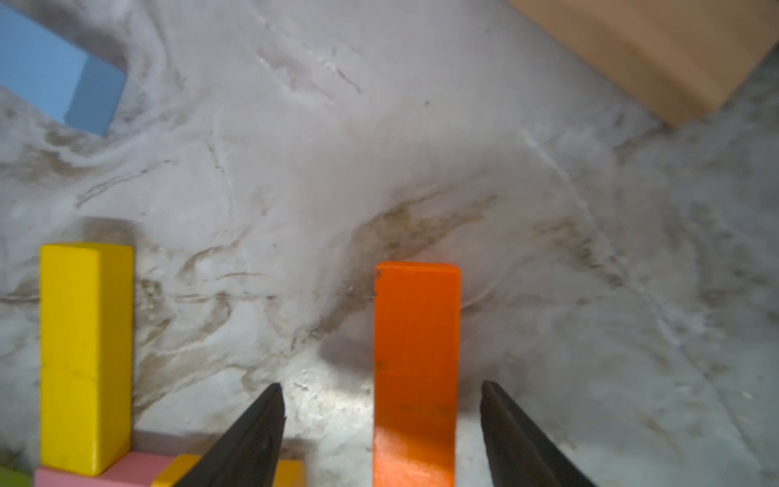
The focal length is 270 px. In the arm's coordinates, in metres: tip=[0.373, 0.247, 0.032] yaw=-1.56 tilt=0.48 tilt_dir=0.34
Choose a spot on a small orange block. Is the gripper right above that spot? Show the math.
Small orange block: pixel (415, 337)
Where the gripper would land: (385, 397)
Offset right in the picture ≈ 0.010 m
Offset up in the picture ≈ 0.021 m
Picture right, in the arm's axes = (cos(yaw), sin(yaw)) = (cos(-1.56), sin(-1.56)) = (0.011, -1.000)
Picture up, in the arm's axes = (-sin(yaw), cos(yaw)) = (1.000, 0.011)
Move = offset right × picture right + offset up × picture up = 0.010 × (0.011, -1.000) + 0.021 × (1.000, 0.011) = (0.021, -0.010) m
Goal = tip + move = (0.373, 0.247) + (0.021, -0.010) = (0.394, 0.237) m
Distance to move = √(0.021² + (-0.010)²) = 0.023 m
Lined up (within 0.02 m)? 0.023 ≥ 0.02, so no
